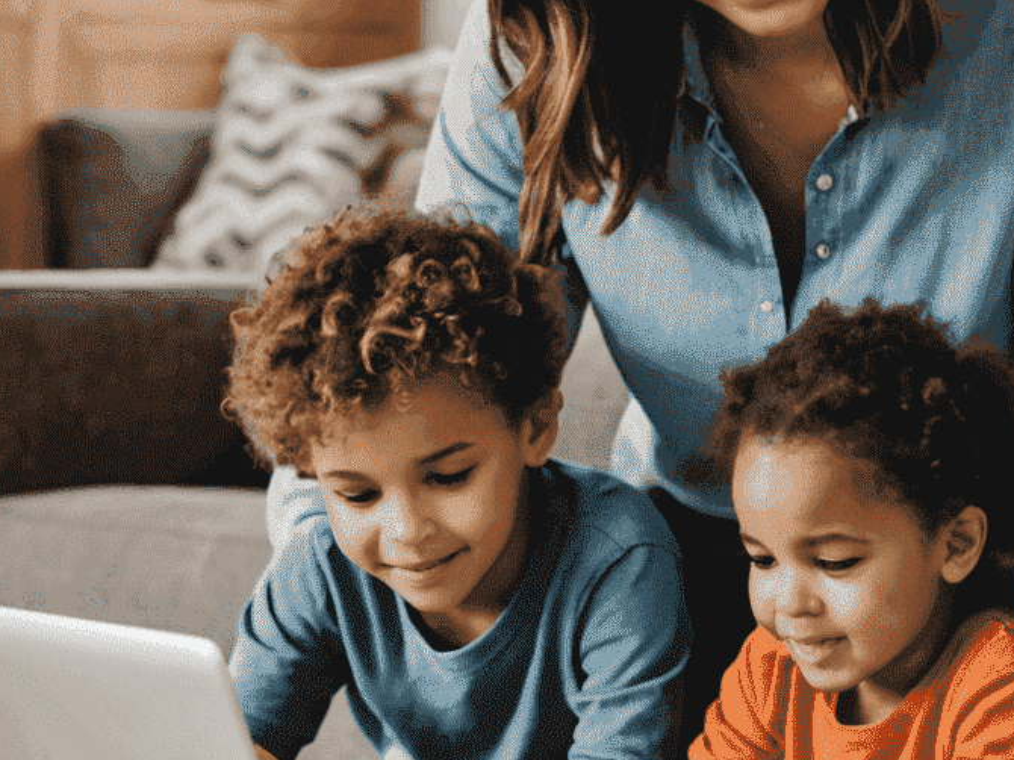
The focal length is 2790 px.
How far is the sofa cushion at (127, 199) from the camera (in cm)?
395.3
